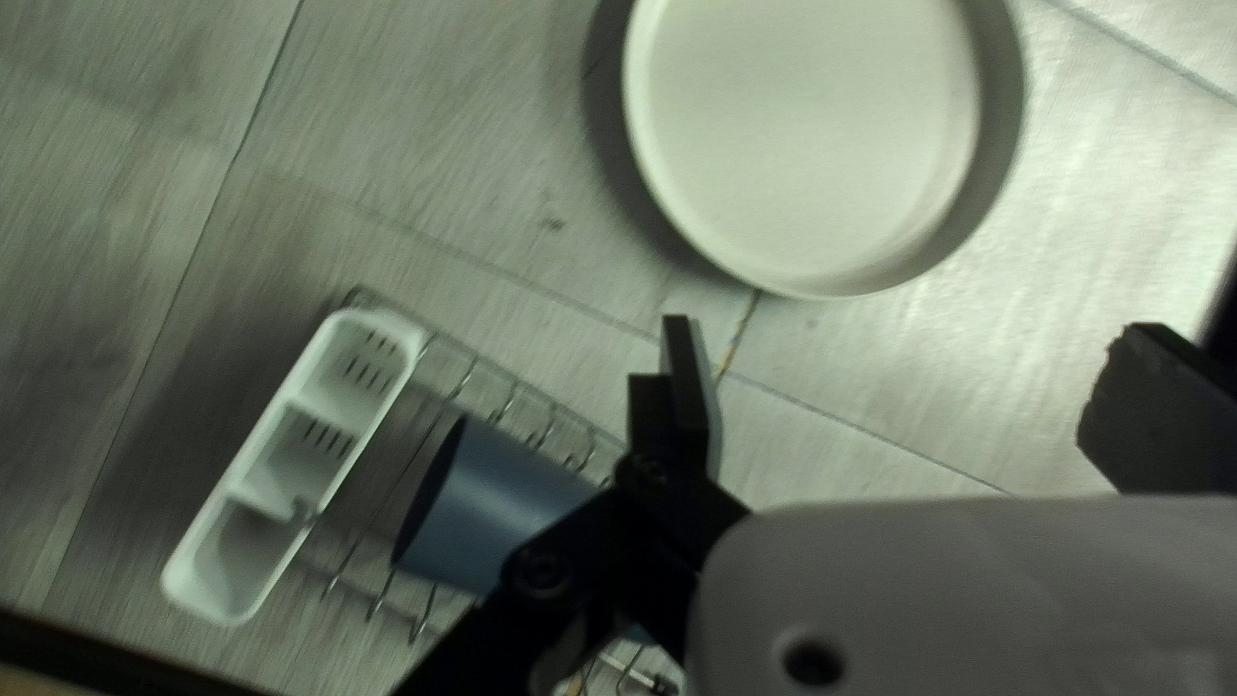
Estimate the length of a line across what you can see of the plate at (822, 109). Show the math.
Actual size ≈ 24.5 cm
Opposite edges: (633, 149), (1015, 149)
Apparent size = 1015 − 633 = 382 px
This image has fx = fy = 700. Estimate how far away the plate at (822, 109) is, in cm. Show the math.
Depth = focal length × actual size ÷ apparent size = 700 × 24.5 ÷ 382 = 44.9 cm
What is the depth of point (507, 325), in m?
0.432
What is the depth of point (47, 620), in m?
0.404
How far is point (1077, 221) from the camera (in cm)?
48.4
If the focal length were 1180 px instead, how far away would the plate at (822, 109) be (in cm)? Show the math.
Depth = focal length × actual size ÷ apparent size = 1180 × 24.5 ÷ 382 = 75.7 cm
